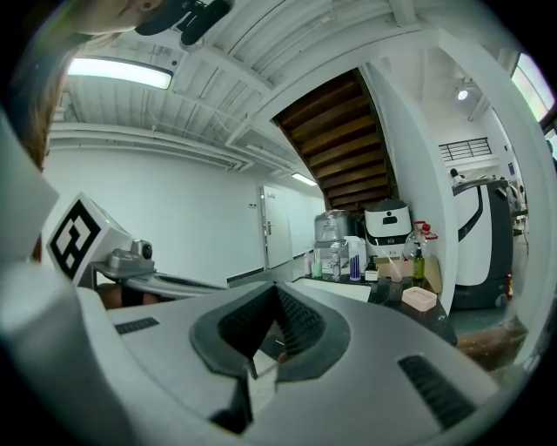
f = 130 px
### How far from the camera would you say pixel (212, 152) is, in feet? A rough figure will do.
7

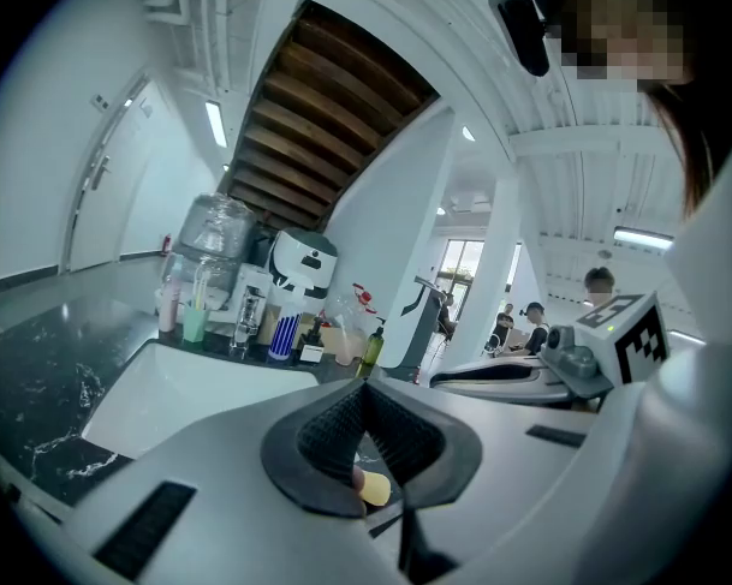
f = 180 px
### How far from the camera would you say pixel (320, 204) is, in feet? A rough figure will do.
7

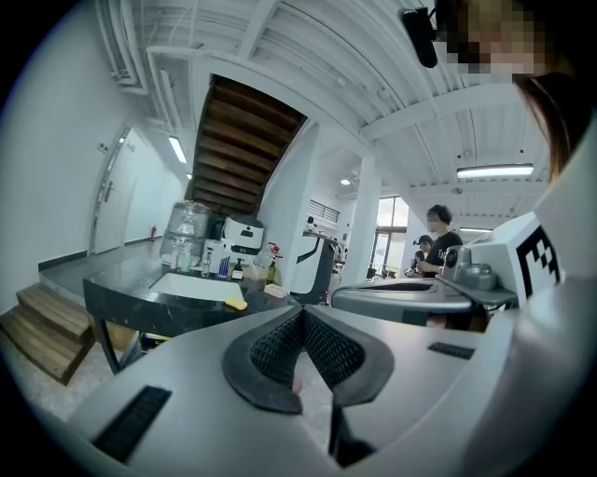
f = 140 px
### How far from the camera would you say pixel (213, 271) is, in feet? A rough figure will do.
3

